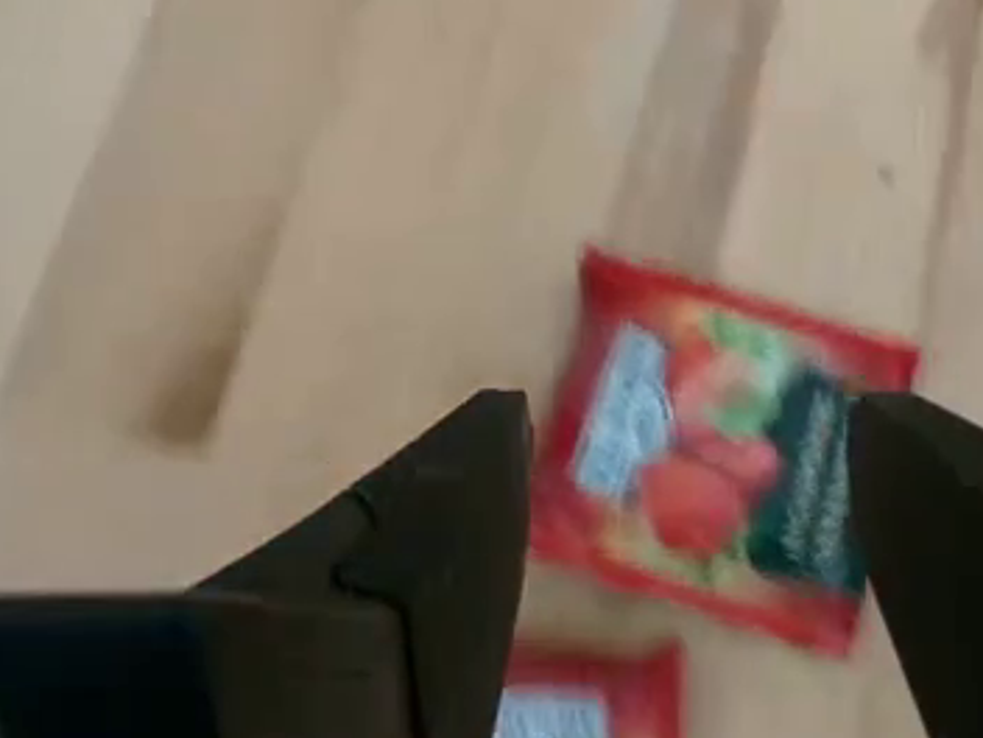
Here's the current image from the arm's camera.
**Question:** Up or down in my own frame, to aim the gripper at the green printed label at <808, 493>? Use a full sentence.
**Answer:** To aim directly at the green printed label at <808, 493>, the end effector must shift, in its own frame, down.

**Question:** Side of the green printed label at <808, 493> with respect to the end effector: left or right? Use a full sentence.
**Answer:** Aligning the TCP with the green printed label at <808, 493> requires a shift to the right.

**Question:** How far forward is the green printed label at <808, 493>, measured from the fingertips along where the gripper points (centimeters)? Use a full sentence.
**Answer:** The fingertips would draw level with the green printed label at <808, 493> after a forward move of 5.8 centimetres.

